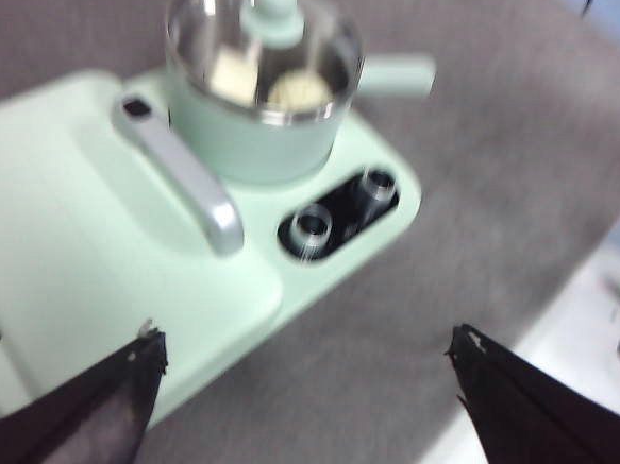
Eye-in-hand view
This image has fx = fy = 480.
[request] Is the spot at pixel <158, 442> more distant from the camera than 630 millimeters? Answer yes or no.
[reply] no
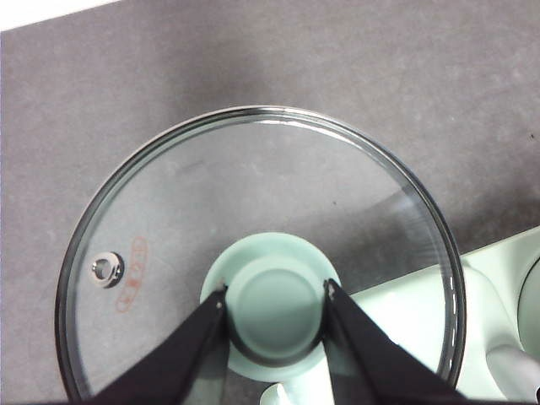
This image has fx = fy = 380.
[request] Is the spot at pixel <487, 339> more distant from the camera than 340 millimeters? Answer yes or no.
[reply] no
